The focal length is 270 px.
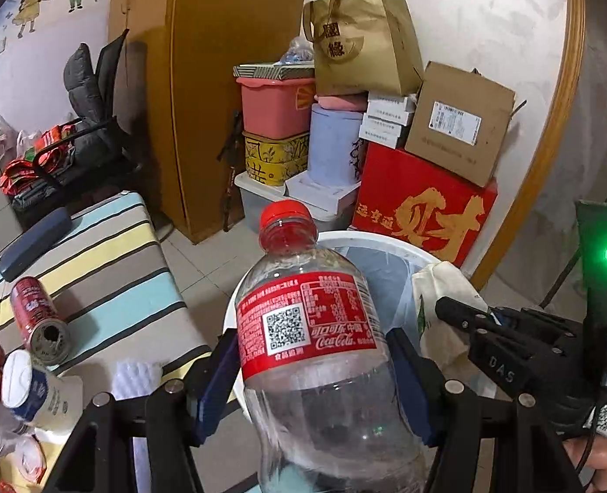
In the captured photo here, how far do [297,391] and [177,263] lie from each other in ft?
3.219

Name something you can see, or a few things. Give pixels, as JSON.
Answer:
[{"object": "dark case", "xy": [33, 244]}]

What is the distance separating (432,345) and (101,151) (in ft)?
3.031

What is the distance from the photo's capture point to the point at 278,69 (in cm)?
63.0

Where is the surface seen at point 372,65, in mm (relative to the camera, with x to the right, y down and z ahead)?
(161, -444, 534)

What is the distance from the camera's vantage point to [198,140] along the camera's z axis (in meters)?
0.782

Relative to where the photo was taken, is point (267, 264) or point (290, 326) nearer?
point (290, 326)

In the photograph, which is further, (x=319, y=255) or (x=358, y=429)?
(x=319, y=255)

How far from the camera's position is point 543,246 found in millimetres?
778

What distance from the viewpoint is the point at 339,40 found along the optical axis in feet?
1.730

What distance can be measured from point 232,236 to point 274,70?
0.658 m

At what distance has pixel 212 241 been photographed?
3.411 feet

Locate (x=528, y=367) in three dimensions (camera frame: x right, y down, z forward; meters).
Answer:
(0.097, 0.050, 0.077)

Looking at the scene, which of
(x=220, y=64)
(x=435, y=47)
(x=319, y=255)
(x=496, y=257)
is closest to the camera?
(x=319, y=255)

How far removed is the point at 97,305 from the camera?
0.200 meters

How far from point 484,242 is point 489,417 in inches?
35.66

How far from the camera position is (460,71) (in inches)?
17.67

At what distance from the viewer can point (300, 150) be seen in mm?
881
